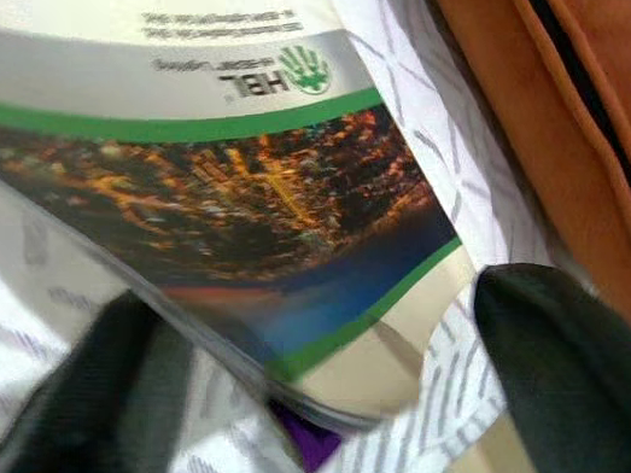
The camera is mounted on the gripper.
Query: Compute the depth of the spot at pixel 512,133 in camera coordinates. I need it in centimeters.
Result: 26.4 centimeters.
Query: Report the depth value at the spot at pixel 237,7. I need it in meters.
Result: 0.208 meters.
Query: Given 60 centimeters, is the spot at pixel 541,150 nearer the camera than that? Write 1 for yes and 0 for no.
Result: 1
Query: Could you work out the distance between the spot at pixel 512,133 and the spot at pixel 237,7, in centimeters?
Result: 15.6 centimeters.
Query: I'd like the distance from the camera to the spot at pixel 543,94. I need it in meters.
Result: 0.231 meters.
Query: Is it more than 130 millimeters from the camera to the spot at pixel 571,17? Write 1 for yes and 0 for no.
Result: 1
